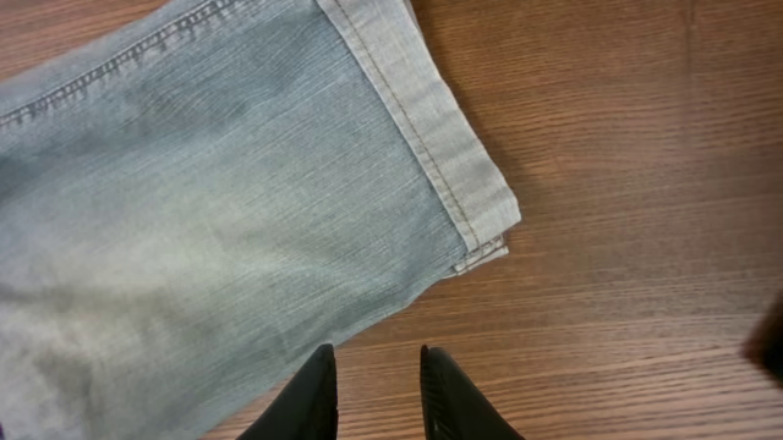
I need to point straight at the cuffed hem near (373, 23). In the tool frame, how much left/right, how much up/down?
It's 0.4 in to the left and 3.1 in up in the gripper's frame.
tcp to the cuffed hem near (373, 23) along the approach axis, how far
The cuffed hem near (373, 23): 6.8 in.
